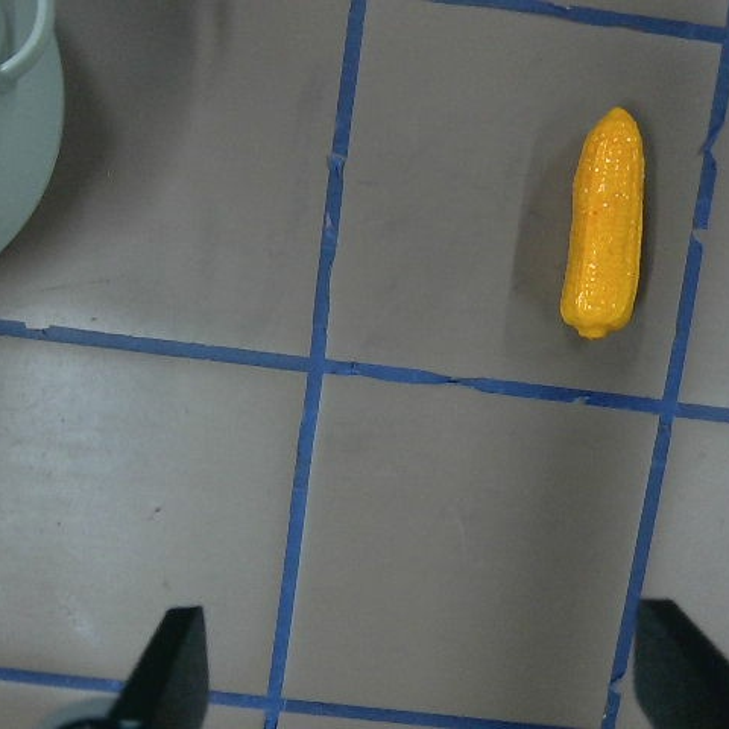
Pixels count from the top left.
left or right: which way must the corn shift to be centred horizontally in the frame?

Left

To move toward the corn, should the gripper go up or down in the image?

Up

